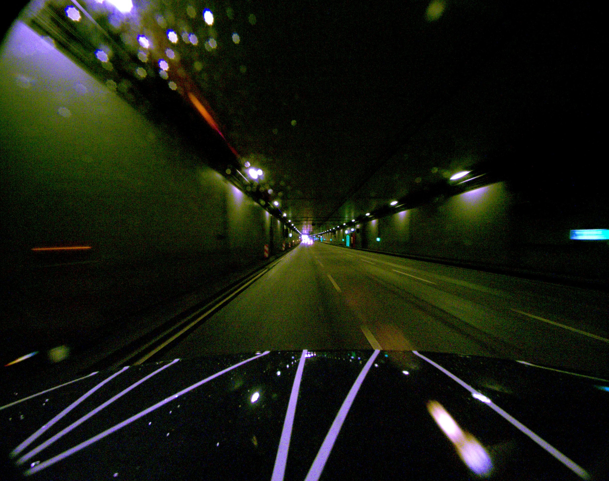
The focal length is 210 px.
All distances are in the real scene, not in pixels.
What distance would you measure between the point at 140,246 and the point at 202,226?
9.14 feet

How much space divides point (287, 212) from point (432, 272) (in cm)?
1824

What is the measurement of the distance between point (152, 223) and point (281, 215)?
22148mm

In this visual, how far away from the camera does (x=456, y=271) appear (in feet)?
36.1

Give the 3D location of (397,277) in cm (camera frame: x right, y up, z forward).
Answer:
(431, -161, 1000)

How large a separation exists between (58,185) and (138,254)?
1.78 meters

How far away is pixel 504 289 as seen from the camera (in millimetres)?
7412

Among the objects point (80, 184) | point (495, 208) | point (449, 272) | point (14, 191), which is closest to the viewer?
point (14, 191)

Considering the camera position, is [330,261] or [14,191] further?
[330,261]

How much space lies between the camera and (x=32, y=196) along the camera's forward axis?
108 inches

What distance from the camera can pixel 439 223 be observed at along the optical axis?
14.4 metres

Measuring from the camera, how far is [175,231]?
5730 millimetres

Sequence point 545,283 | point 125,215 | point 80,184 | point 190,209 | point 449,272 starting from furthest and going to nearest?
point 449,272 > point 545,283 > point 190,209 > point 125,215 > point 80,184

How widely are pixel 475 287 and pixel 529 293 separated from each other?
1.37 meters

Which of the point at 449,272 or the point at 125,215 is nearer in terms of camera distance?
the point at 125,215

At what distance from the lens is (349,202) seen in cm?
1863

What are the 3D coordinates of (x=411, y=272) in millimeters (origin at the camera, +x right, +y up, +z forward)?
(5700, -1605, 11513)

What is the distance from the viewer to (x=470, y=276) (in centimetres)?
984

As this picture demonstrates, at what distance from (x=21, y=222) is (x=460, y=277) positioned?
13092mm

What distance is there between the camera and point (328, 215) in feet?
92.8

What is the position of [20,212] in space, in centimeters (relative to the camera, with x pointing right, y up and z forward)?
(-353, 37, 264)

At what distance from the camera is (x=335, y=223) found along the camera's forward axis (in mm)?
41319

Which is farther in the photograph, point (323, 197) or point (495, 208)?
point (323, 197)
